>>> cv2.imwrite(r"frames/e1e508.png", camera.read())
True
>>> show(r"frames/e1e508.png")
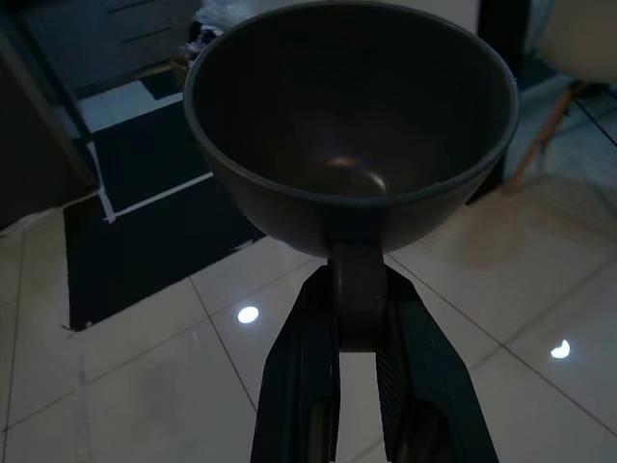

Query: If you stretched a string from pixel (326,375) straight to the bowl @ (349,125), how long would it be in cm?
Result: Roughly 11.5 centimetres
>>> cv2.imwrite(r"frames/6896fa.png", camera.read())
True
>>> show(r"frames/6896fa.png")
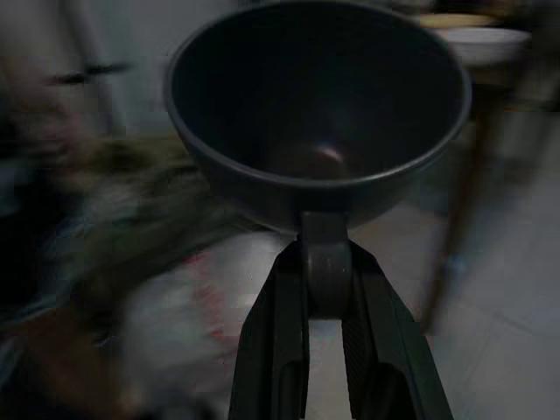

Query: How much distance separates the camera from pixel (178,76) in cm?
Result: Roughly 12.2 centimetres
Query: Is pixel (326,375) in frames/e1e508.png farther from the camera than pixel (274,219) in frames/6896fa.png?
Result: No
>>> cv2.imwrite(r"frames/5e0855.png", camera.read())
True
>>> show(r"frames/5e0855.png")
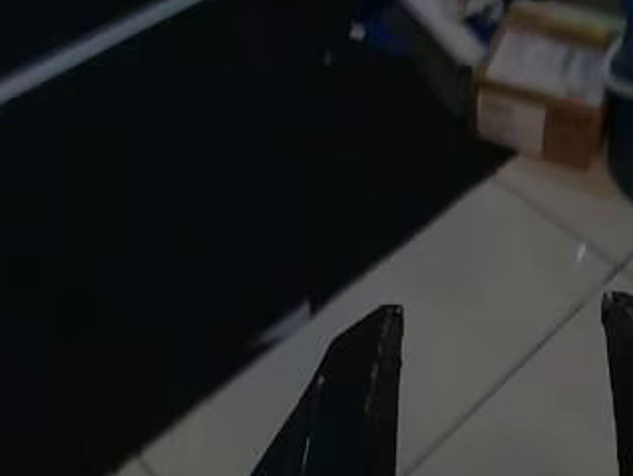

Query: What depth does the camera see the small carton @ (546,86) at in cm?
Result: Roughly 93.0 centimetres
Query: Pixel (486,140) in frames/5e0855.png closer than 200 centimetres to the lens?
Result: Yes
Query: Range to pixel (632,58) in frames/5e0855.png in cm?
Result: Roughly 85.3 centimetres
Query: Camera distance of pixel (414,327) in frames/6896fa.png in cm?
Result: Roughly 8.5 centimetres
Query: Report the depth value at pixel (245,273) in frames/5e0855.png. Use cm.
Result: Roughly 94.3 centimetres
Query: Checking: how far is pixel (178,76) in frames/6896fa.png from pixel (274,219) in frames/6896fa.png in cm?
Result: Roughly 5.9 centimetres
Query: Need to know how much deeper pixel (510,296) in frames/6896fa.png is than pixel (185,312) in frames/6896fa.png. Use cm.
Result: Roughly 16.7 centimetres
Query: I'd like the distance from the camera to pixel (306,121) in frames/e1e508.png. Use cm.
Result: Roughly 16.0 centimetres
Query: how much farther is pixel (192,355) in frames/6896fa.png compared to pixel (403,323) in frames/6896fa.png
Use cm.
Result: Roughly 67.2 centimetres
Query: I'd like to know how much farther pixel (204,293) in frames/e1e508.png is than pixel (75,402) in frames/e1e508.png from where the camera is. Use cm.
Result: Roughly 19.7 centimetres
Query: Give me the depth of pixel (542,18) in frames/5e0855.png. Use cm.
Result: Roughly 98.9 centimetres
